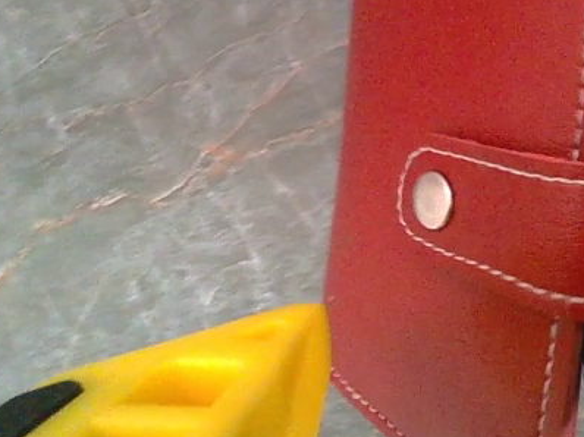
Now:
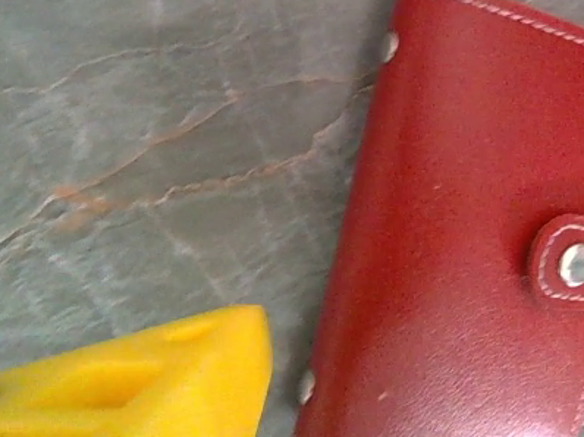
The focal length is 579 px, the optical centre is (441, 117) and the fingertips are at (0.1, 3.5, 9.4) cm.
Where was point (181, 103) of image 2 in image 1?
[265, 77]
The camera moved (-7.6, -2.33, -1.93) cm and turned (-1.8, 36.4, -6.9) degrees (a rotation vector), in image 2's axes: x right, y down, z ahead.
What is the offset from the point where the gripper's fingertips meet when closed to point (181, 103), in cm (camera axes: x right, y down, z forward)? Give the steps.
In image 1: (265, 77)
Lens distortion: small
With the camera's turn undone = (265, 77) rotated by (1.8, -36.4, 6.9) degrees = (-323, -37)
Disparity in x = -323 − 181 = -504 px
Pixels from centre = -323 − 441 = -764 px
Depth = (focal length × move right − pixels from centre × move ahead) / disparity = (579 × (-7.6) − (-764) × (-1.93)) / (-504) = (-4400.4 − 1474.52) / (-504) = -5874.92 / (-504) = 11.7 cm
Right of the camera = (x − centre x) × depth / focal length = (181 − 441) × 11.7 / 579 = -5.3 cm
Down from the camera = (y − centre y) × depth / focal length = (103 − 117) × 11.7 / 579 = -0.3 cm
From the fingertips = (right, down, depth) − fingertips = (-5.3, -0.3, 11.7) − (0.1, 3.5, 9.4) = (-5.4, -3.8, 2.3) cm
Between the fingers? no
